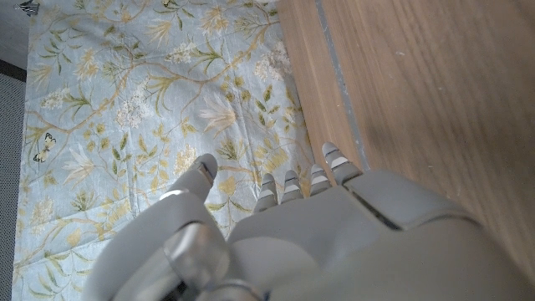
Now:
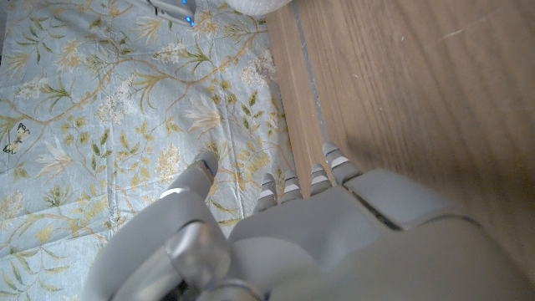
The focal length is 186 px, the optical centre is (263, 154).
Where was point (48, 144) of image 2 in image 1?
[72, 151]
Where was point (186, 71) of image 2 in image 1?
[199, 70]
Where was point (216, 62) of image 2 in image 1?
[228, 58]
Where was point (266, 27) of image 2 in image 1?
[278, 17]
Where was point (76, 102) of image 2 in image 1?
[96, 109]
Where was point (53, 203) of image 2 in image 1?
[80, 208]
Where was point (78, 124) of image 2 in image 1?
[99, 131]
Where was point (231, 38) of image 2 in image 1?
[243, 32]
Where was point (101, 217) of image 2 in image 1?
[125, 220]
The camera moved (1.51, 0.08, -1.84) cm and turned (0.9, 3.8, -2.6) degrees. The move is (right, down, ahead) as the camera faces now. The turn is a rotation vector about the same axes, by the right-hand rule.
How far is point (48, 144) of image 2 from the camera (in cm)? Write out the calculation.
Match in image 1: (72, 151)
Lens distortion: small
Corrected for the turn = (72, 151) rotated by (-0.9, -3.8, 2.6) degrees = (45, 144)
Disparity in x = 45 - 48 = -3 px, too small to triangulate
Depth by eye: about 53.2 cm
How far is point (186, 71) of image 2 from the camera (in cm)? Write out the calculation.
Match in image 1: (199, 70)
Lens distortion: small, but non-square pixels can throw off triangulation
Depth by eye: about 56.8 cm
